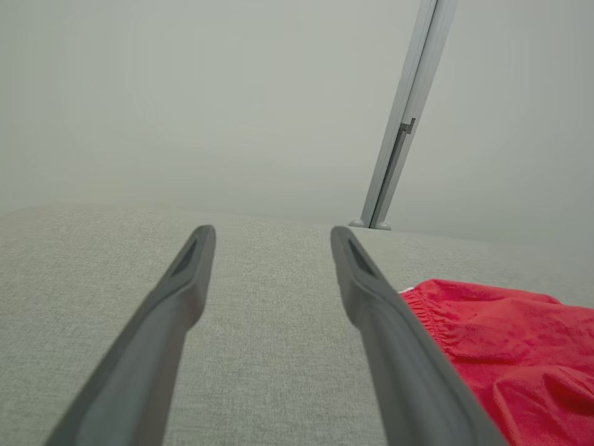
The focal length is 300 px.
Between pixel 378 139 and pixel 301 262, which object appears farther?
pixel 378 139

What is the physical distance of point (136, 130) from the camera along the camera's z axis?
2.198 ft

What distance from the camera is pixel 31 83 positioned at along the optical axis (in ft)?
2.00

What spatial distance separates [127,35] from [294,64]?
34.7cm

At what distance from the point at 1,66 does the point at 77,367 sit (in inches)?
29.98

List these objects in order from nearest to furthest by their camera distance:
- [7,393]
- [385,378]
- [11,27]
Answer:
[385,378]
[7,393]
[11,27]

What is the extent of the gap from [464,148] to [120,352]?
825mm

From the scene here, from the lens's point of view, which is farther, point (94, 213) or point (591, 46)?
point (591, 46)

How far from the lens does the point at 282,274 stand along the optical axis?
12.97 inches

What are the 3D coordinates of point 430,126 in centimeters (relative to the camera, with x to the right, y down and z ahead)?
(30.7, -22.2, 70.2)

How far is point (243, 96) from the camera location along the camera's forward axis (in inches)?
25.58

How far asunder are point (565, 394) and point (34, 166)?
0.99 m

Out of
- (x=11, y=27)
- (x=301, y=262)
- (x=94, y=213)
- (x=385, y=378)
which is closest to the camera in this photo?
(x=385, y=378)

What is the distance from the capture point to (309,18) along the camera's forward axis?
0.59 metres

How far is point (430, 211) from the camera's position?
2.645 ft

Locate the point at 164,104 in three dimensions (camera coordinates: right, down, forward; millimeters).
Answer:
(-292, -263, 647)

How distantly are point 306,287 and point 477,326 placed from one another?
0.493 ft

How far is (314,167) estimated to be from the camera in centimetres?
73.2

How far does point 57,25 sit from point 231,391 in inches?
30.23

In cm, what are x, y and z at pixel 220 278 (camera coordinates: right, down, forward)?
(-7.8, 5.6, 30.9)

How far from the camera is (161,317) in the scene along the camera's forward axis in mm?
67

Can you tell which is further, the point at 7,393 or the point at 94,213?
the point at 94,213

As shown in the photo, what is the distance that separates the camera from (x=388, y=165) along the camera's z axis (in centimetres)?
75.6
